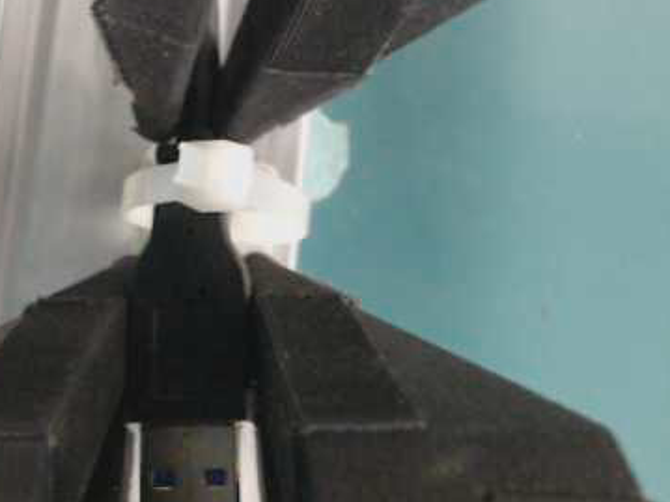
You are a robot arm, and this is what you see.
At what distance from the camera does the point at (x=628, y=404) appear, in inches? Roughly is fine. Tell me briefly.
The distance between the lens and the point at (x=628, y=404) is 8 in.
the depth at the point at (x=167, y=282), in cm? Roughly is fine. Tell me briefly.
The point at (x=167, y=282) has a depth from the camera of 15 cm.
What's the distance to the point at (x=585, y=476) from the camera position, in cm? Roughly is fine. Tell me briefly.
The point at (x=585, y=476) appears at a camera distance of 8 cm.
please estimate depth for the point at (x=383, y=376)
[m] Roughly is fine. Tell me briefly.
The point at (x=383, y=376) has a depth from the camera of 0.10 m.
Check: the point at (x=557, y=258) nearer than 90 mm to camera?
No.
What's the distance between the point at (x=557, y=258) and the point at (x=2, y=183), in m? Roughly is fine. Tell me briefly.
The point at (x=557, y=258) and the point at (x=2, y=183) sit about 0.10 m from each other.
